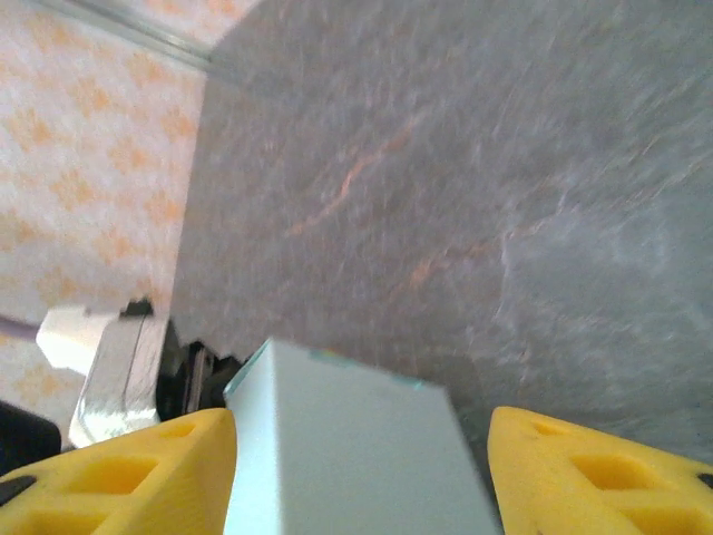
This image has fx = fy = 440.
- camera to the spot at (636,126) distance pls
A: 13 inches B: 23 inches C: 7 inches
- C: 7 inches
- Find the depth of the spot at (46,112).
A: 101 inches B: 49 inches C: 24 inches
- C: 24 inches
- which is deeper the spot at (248,130) or the spot at (450,73)
A: the spot at (450,73) B: the spot at (248,130)
- B: the spot at (248,130)
- When you look at this photo, can you tell me which of the two, the spot at (407,369) or the spot at (614,365), is positioned farther away from the camera that took it?
A: the spot at (407,369) B: the spot at (614,365)
- A: the spot at (407,369)
- the spot at (609,480) further than 4 inches from cam
A: No B: Yes
- A: No
